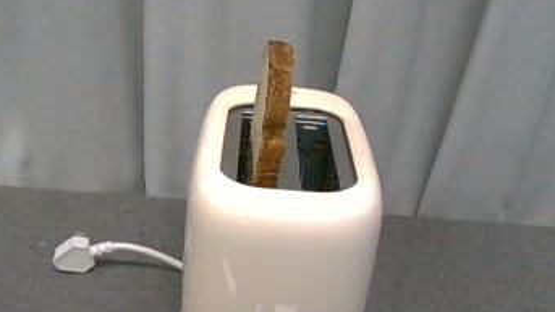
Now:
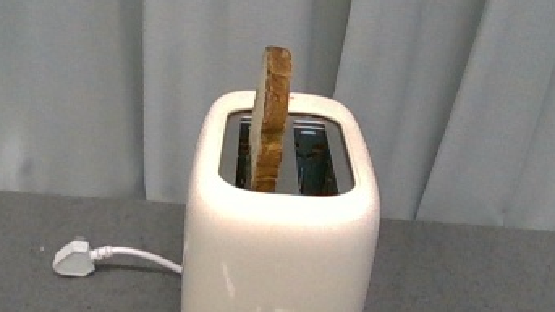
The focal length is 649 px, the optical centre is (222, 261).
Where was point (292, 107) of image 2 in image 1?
[293, 102]
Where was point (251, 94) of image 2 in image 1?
[253, 89]
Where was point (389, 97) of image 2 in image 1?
[391, 92]
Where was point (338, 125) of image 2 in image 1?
[341, 120]
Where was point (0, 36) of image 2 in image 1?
[0, 30]
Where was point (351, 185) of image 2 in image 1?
[354, 180]
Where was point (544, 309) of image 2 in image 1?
[546, 306]
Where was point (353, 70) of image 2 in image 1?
[355, 66]
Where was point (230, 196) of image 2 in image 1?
[231, 191]
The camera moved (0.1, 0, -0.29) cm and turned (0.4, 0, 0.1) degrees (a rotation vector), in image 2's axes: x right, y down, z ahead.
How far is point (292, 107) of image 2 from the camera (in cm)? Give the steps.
In image 1: (293, 102)
Lens distortion: small
With the camera's turn undone = (293, 102) rotated by (-0.4, 0, -0.1) degrees = (293, 107)
Shift in x = 293 - 292 = 1 px, too small to triangulate
Estimated depth: about 52.8 cm
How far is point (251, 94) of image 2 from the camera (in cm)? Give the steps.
In image 1: (253, 89)
Lens distortion: small
With the camera's turn undone = (253, 89) rotated by (-0.4, 0, -0.1) degrees = (253, 94)
Shift in x = 253 - 251 = 2 px, too small to triangulate
Estimated depth: about 54.6 cm
